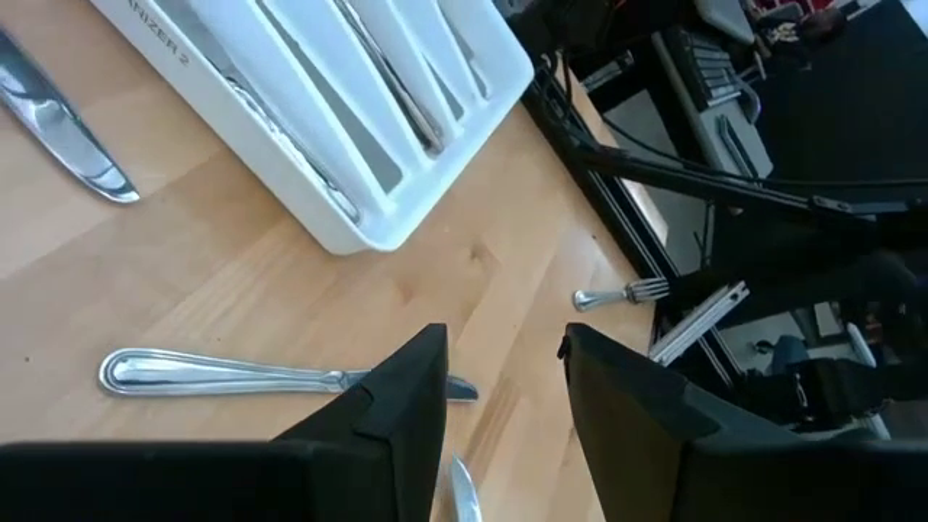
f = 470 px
Operator: What distance along the pointing axis separates the jaws from the blade at column 461, row 485?
Robot: 0.132m
Operator: What distance along the pointing axis separates the jaws from the knife at column 31, row 94?
Robot: 0.116m
Operator: sideways and vertical correction to aim the gripper at the knife at column 31, row 94?
Robot: 0.199m left, then 0.056m up
Operator: Check the wrist cam and decide if the hand goes up or down to aim at the blade at column 461, row 485.
Robot: Down
Operator: Is the gripper more to the left than the blade at column 461, row 485 is?
Robot: No
